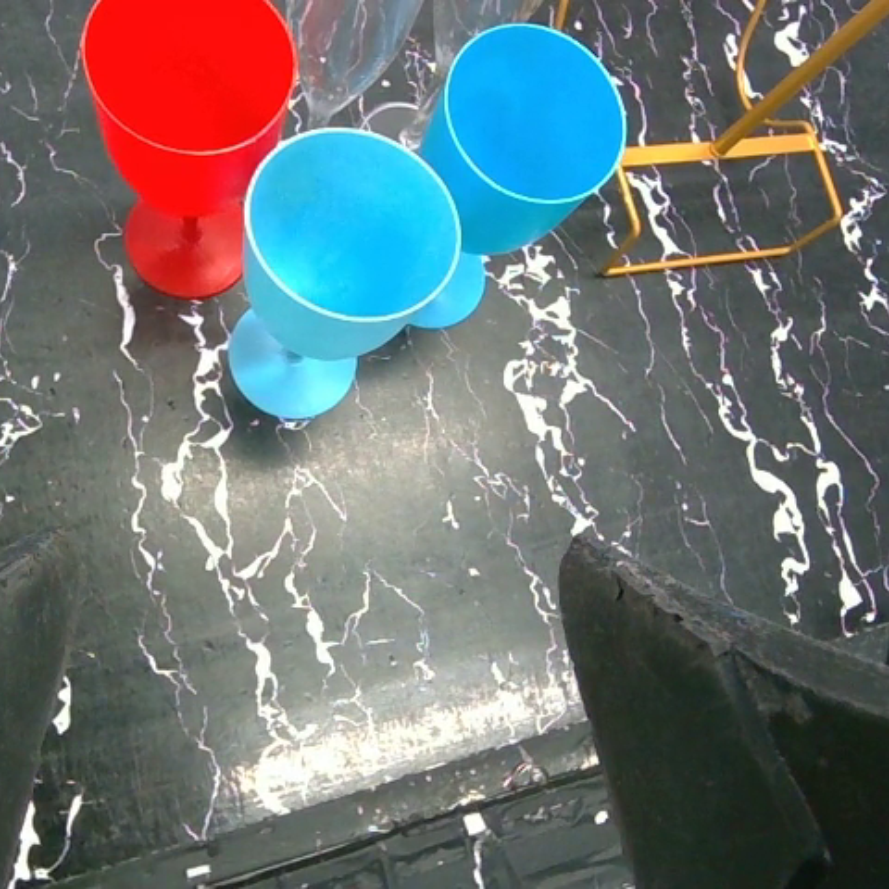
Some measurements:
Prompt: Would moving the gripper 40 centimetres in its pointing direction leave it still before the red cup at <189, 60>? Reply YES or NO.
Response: NO

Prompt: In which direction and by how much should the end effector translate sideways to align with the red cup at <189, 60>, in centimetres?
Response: left by 6 centimetres

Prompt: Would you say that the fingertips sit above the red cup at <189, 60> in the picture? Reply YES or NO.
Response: NO

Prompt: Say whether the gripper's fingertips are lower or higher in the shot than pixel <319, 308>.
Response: lower

